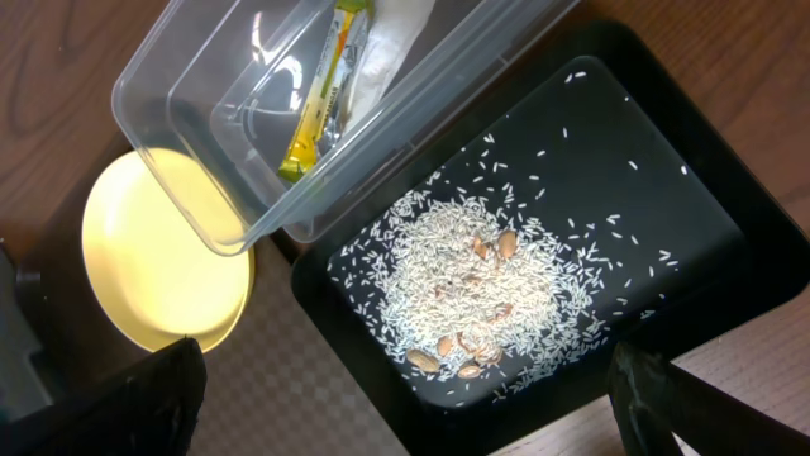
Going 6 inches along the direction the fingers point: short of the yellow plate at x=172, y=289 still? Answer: yes
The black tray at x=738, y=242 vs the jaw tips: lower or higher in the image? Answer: higher
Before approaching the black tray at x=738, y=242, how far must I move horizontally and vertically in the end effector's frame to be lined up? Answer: 8.1 inches to the right and 1.6 inches down
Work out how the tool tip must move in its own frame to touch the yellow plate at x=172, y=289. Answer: 8.4 inches to the left, 5.5 inches down and 9.8 inches forward
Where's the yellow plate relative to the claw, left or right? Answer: left
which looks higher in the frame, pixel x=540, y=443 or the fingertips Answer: the fingertips
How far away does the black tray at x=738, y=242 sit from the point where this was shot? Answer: 9.8 inches
